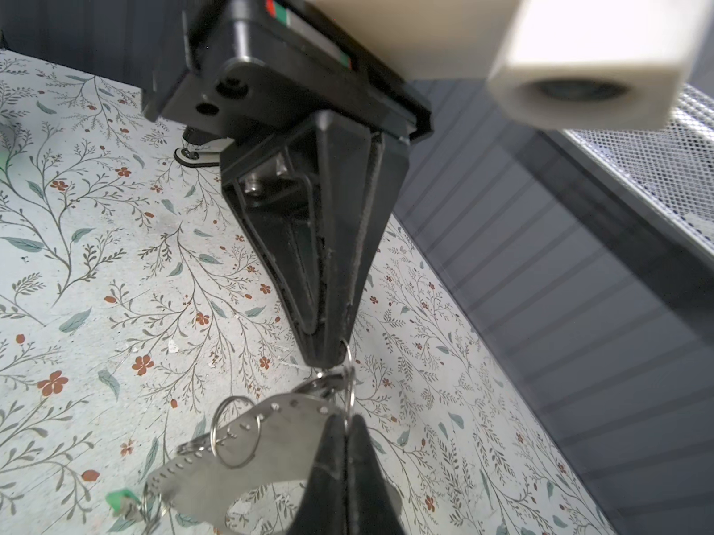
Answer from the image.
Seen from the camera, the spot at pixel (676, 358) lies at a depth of 48.2 centimeters.
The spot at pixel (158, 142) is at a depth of 49.1 centimeters.
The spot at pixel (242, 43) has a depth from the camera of 6.6 centimeters.
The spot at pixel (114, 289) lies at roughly 31.7 centimeters from the camera.
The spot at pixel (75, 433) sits 23.7 centimeters from the camera.
